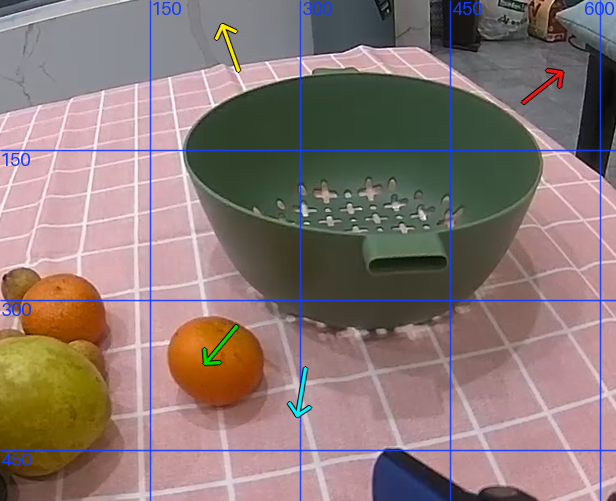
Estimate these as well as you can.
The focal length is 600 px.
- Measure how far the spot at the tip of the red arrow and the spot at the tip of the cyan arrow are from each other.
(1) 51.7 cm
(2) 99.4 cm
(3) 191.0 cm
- 3
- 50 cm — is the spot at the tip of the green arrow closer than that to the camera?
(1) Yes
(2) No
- 1
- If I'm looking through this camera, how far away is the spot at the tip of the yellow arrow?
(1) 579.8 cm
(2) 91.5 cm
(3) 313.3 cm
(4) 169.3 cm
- 4
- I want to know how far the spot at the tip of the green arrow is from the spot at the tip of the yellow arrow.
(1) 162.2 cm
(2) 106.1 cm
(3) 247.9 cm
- 1
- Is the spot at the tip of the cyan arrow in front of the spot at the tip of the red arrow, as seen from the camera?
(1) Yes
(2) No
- 1
